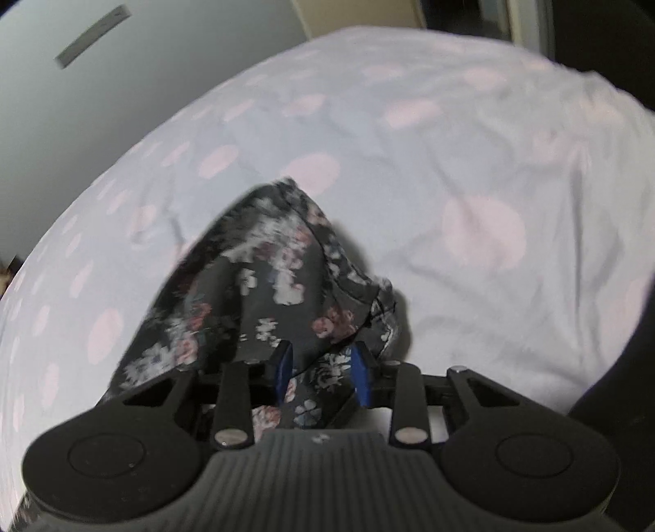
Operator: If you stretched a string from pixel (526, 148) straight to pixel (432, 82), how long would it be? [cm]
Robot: 19.5
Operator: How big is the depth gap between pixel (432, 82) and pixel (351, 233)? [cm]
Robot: 10.9
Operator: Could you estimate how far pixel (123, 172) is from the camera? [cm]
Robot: 57.7
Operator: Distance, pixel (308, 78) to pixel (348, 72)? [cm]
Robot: 8.1
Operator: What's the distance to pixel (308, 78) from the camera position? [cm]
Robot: 48.6
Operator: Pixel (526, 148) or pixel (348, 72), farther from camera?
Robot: pixel (348, 72)
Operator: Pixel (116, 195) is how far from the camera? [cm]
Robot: 50.2
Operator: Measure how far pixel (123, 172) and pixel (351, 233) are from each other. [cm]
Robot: 62.9
